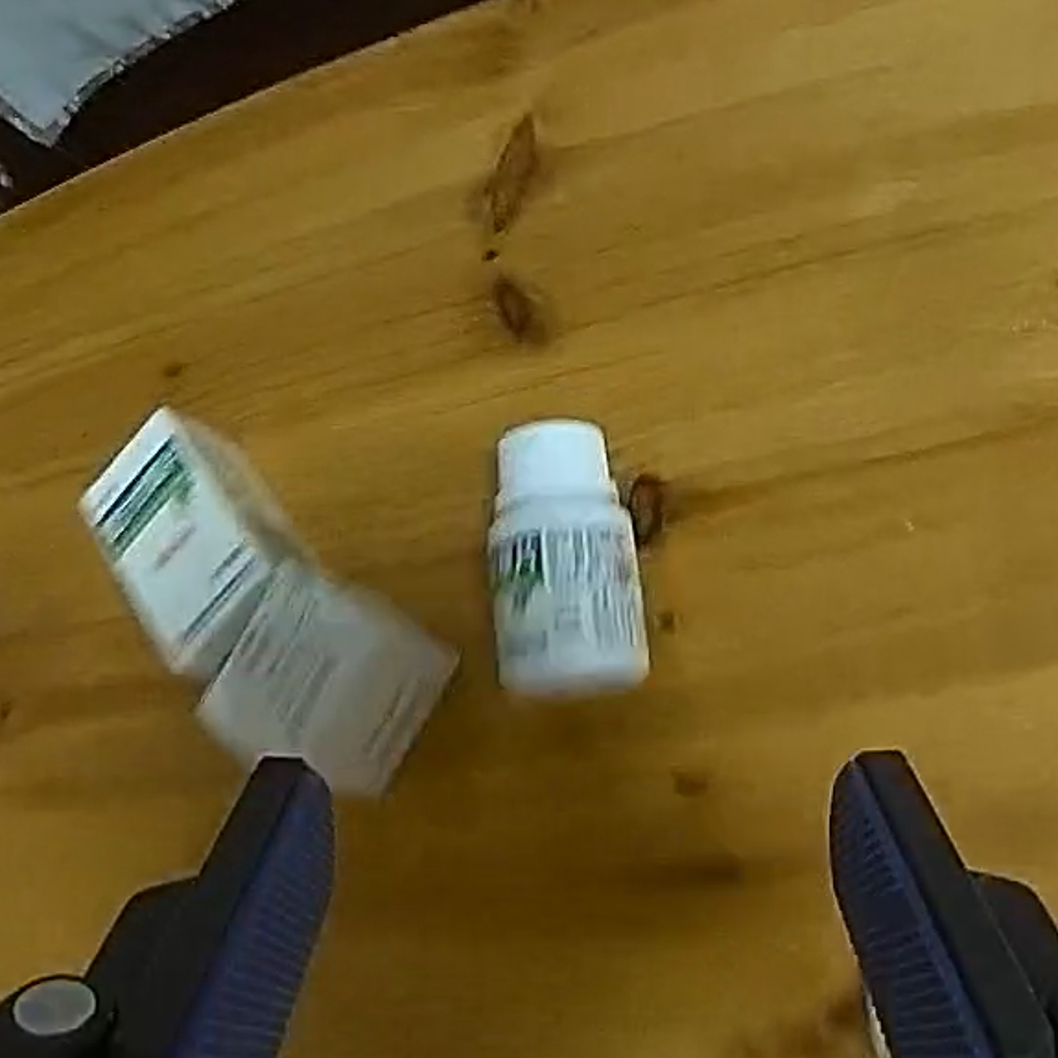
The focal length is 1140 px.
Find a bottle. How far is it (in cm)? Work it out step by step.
Pixel: (564, 570)
Edge pixels: (551, 422), (577, 697)
Span in pixels = sqrt((577 - 551)^2 + (697 - 422)^2) = 276 px
True span ≈ 5.8 cm
Distance from the camera = focal length * true span / span in pixels = 1140 * 5.8 / 276 = 24.0 cm
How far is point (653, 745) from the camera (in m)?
0.244
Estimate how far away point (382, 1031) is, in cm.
24.7
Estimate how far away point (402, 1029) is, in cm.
24.5
